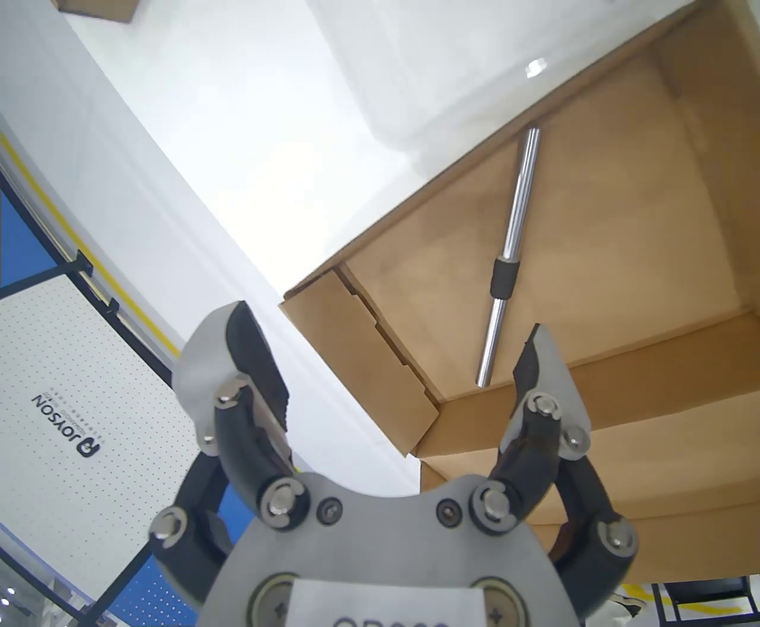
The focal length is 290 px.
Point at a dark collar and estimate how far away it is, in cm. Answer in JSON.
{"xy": [508, 261], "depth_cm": 21.4}
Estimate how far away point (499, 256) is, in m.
0.218
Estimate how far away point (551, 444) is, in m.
0.075
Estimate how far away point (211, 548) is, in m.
0.065
